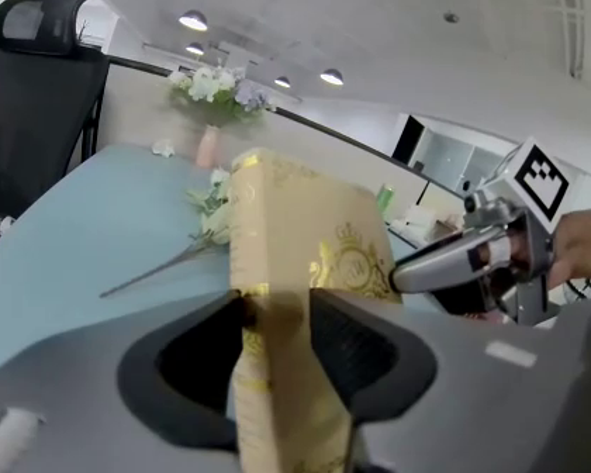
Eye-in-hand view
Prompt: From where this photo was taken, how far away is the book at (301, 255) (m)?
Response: 0.134

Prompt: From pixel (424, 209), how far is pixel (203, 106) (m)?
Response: 1.266

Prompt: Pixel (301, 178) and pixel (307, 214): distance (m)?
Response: 0.026

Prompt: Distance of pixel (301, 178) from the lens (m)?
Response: 0.142

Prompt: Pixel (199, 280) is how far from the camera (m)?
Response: 0.257

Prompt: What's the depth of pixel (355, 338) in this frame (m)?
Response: 0.087

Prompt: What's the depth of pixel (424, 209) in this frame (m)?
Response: 1.180

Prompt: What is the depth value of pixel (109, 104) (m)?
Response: 0.393

